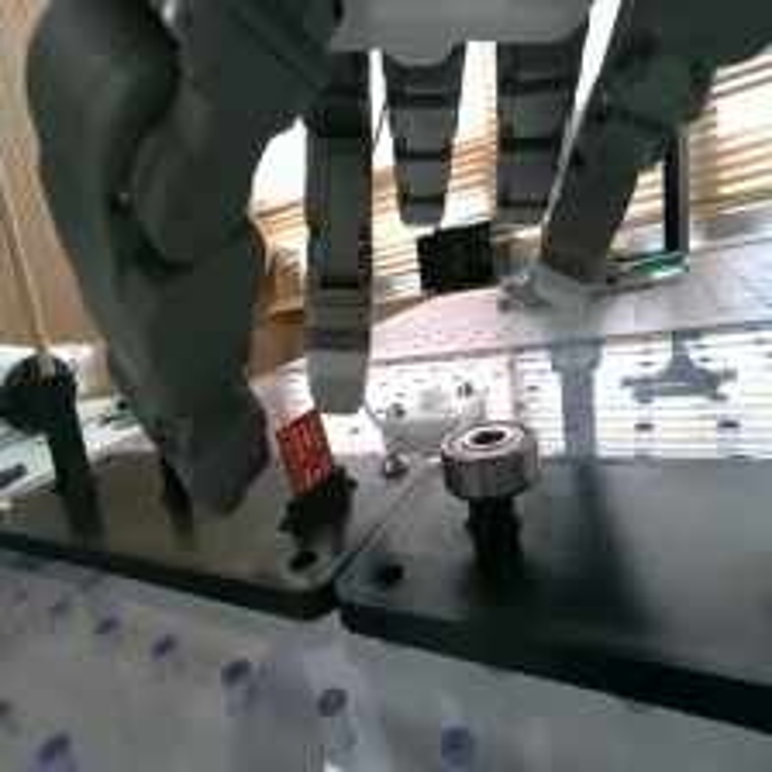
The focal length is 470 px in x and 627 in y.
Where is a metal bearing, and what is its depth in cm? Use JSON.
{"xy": [491, 460], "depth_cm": 10.8}
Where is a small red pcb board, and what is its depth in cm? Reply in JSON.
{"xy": [305, 442], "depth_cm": 14.8}
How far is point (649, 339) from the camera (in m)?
0.28
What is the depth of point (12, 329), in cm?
209.4
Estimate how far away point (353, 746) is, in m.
0.08
